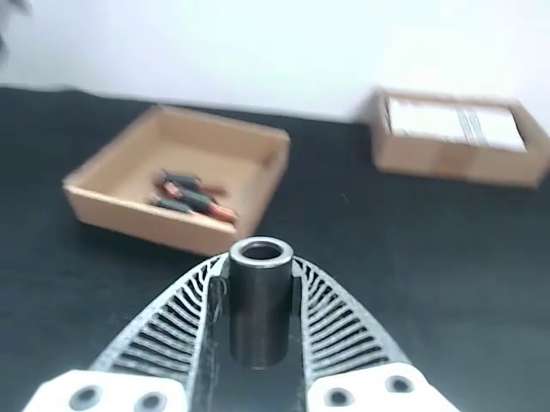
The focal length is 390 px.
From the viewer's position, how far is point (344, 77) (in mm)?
496

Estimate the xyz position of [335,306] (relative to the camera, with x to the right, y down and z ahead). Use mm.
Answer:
(17, 29, 104)

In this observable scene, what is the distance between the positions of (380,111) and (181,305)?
0.42 m

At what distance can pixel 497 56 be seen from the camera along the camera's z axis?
0.46m

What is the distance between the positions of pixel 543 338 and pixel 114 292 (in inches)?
13.22

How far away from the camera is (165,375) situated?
8.2cm

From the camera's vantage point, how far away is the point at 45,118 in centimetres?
49.8

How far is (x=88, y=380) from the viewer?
0.247 feet

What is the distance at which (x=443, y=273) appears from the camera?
0.35 m

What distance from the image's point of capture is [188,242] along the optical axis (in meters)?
0.33

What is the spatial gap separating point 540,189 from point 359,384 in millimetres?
468

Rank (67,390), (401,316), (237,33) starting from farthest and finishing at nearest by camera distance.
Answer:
(237,33)
(401,316)
(67,390)

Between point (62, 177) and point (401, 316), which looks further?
point (62, 177)

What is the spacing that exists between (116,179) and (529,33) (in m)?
0.48

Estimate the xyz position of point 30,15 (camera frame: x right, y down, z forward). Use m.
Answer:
(-0.295, -0.228, 0.479)

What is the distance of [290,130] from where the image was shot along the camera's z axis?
0.52 metres

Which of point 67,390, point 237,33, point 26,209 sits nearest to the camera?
point 67,390

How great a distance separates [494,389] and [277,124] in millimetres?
374

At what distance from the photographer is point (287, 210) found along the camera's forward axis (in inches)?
15.73

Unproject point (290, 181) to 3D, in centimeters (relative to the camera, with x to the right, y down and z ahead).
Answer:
(2.3, -2.1, 43.6)

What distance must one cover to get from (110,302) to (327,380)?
26.8 cm

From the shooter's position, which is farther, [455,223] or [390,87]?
[390,87]

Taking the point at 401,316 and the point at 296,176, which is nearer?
the point at 401,316
